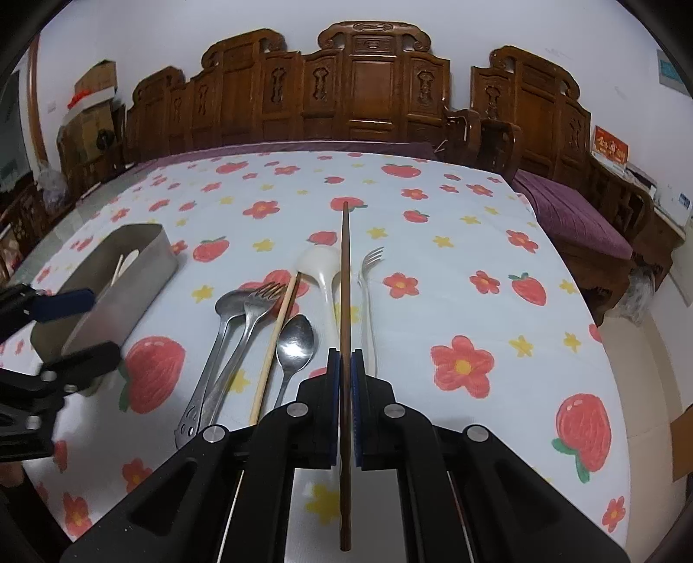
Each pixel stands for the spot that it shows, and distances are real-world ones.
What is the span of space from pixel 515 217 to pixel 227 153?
119.3 centimetres

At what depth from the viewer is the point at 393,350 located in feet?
0.667

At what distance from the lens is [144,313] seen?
226 millimetres

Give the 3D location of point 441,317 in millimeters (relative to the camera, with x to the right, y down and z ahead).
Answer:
(85, 23, 226)

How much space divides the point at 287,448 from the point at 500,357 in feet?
0.647

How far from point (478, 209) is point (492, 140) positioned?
0.502 meters

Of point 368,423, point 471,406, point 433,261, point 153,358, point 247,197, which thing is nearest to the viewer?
point 368,423

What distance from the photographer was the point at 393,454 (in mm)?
65

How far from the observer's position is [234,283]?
0.257 metres

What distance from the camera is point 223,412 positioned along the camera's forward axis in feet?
0.537

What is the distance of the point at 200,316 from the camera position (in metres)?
0.226

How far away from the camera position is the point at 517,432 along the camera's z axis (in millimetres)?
146

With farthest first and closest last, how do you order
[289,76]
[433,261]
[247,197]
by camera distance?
[289,76] > [247,197] > [433,261]

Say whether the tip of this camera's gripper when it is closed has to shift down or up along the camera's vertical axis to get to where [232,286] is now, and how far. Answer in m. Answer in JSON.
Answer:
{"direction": "up", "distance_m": 0.043}

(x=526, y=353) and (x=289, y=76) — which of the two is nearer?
(x=526, y=353)

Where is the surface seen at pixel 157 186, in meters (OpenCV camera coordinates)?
(-0.476, -0.269, 0.514)

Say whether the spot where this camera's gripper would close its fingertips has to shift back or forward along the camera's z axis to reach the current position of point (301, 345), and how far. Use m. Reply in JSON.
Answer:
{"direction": "forward", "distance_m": 0.063}

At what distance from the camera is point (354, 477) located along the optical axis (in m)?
0.136

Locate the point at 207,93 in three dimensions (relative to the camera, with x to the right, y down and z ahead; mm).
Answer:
(-777, -1119, 1038)

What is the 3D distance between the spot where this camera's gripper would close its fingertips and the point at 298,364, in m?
0.072

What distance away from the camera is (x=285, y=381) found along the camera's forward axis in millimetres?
184

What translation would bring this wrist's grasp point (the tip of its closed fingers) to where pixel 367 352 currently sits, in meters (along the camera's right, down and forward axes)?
(0.016, 0.009, 0.070)

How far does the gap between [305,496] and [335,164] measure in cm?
54.7

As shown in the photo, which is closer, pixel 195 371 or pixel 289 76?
pixel 195 371

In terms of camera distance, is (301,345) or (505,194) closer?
(301,345)

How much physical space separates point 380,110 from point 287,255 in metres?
1.073

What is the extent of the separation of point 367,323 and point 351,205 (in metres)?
0.213
